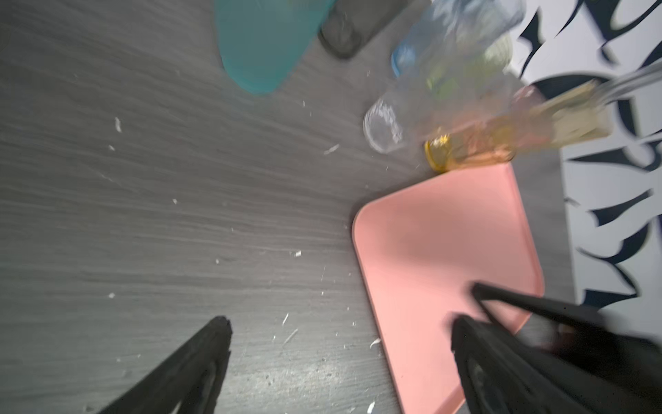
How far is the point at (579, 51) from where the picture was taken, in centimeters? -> Approximately 53.0cm.
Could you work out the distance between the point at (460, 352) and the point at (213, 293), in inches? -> roughly 7.4in
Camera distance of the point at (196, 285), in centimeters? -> 19.1cm from the camera.
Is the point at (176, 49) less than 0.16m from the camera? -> no
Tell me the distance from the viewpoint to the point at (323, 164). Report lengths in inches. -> It's about 10.4in away.
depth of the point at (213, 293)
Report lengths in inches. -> Its depth is about 7.7in.
